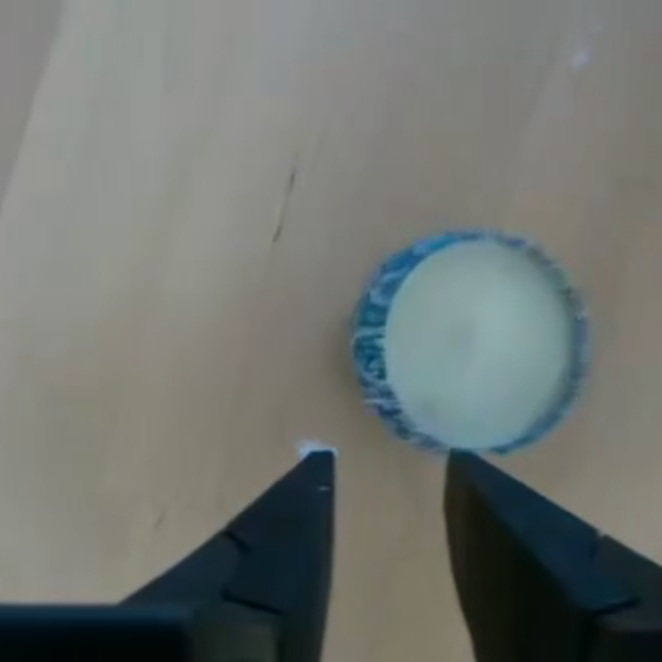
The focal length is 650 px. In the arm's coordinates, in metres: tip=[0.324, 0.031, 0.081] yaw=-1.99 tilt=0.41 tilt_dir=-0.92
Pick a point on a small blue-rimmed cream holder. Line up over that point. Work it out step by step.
Small blue-rimmed cream holder: pixel (395, 271)
Going straight down, the gripper lands at: (303, 431)
Offset right in the picture ≈ 0.020 m
Offset up in the picture ≈ 0.044 m
Picture right, in the arm's axes = (cos(yaw), sin(yaw)) = (cos(-1.99), sin(-1.99)) = (-0.407, -0.913)
Picture up, in the arm's axes = (-sin(yaw), cos(yaw)) = (0.913, -0.407)
Move = offset right × picture right + offset up × picture up = 0.020 × (-0.407, -0.913) + 0.044 × (0.913, -0.407) = (0.032, -0.036) m
New position = tip + move = (0.324, 0.031) + (0.032, -0.036) = (0.356, -0.005) m
Distance to move = √(0.032² + (-0.036)²) = 0.048 m
Already lined up (within 0.02 m)? 0.048 ≥ 0.02, so no
